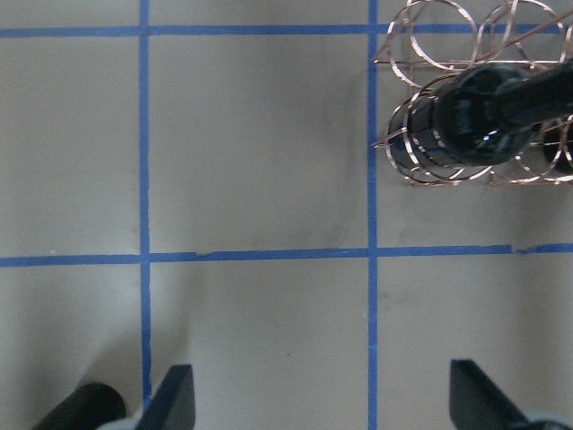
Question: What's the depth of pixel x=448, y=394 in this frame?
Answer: 0.473 m

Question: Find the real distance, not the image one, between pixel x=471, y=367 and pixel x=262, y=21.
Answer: 0.409 m

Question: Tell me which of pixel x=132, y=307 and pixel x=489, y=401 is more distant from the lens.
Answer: pixel x=132, y=307

